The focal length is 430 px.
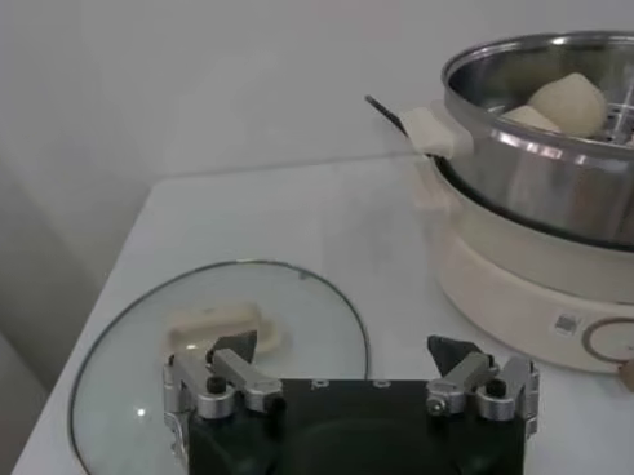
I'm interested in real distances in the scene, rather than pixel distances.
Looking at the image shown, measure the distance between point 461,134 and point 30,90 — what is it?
0.611 metres

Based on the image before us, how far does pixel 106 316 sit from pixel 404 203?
0.414 metres

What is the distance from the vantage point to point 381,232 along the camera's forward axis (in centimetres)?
56.7

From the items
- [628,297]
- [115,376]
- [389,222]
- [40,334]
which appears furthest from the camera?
[40,334]

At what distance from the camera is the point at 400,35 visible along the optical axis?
1.984ft

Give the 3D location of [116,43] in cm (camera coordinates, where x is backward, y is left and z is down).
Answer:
(-58.7, 27.7, -26.8)

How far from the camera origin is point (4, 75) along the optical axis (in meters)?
0.599

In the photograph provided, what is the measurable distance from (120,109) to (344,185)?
14.06 inches

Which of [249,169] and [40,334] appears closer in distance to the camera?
[249,169]

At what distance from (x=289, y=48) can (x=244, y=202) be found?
0.231m

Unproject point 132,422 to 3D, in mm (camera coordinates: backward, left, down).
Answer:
(-370, 162, 162)

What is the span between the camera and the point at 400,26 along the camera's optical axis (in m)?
0.597

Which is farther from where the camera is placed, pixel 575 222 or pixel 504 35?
pixel 504 35

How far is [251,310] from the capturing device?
392 millimetres

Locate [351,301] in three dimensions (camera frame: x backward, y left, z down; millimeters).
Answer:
(-476, -39, 71)

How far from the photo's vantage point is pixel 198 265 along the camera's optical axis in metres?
0.537

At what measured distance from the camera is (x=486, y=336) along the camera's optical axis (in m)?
0.427

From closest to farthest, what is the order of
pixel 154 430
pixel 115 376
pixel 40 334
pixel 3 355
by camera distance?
1. pixel 154 430
2. pixel 115 376
3. pixel 3 355
4. pixel 40 334

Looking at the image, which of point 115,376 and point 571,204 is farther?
point 115,376

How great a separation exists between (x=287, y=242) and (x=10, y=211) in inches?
20.10

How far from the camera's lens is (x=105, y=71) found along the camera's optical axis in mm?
607

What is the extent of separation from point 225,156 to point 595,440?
600 millimetres

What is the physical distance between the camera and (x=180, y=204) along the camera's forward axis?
65.0cm
